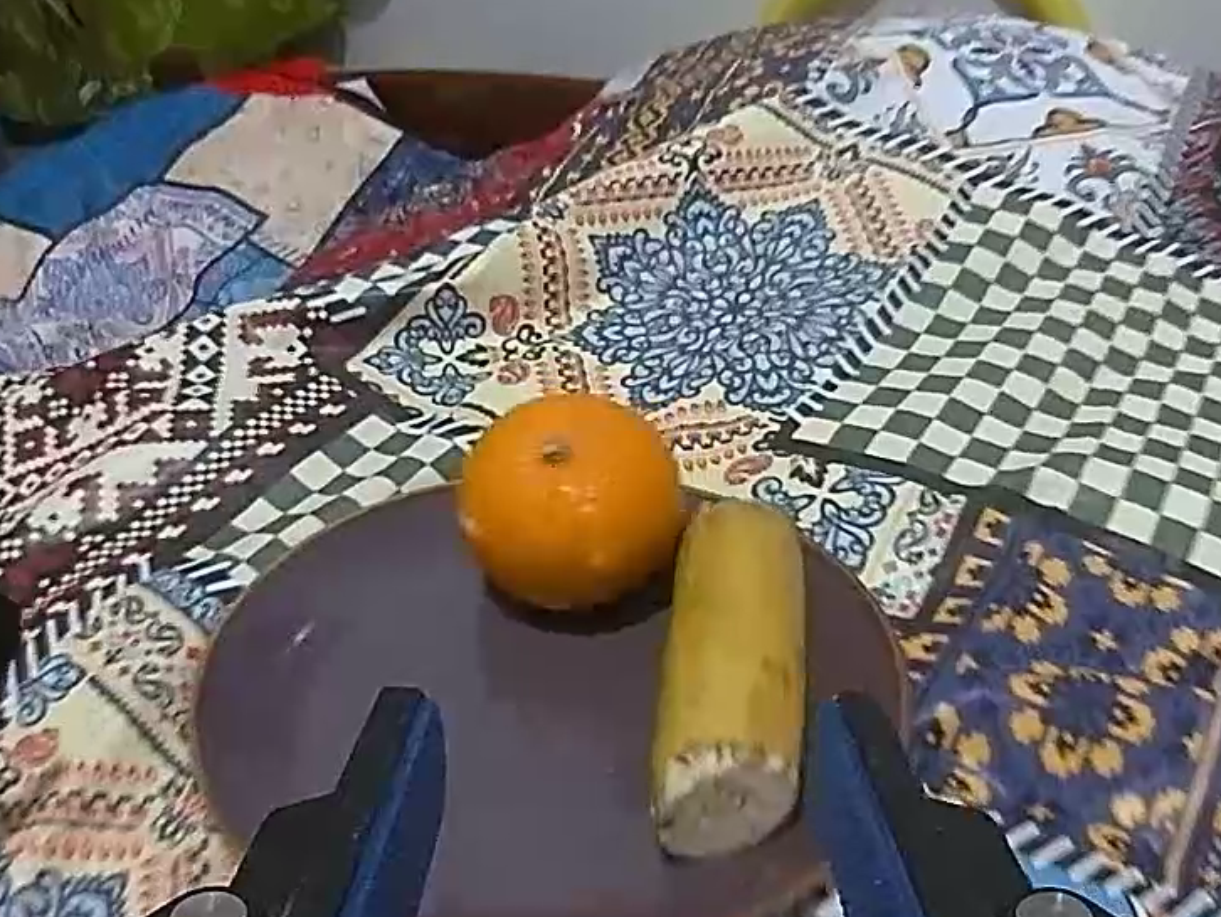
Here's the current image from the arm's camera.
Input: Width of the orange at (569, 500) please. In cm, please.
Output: 6.5 cm.
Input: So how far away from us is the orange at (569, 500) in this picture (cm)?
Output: 29.6 cm.
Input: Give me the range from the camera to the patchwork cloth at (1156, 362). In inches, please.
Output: 14.9 in.
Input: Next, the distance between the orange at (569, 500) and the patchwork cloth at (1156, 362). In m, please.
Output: 0.249 m.
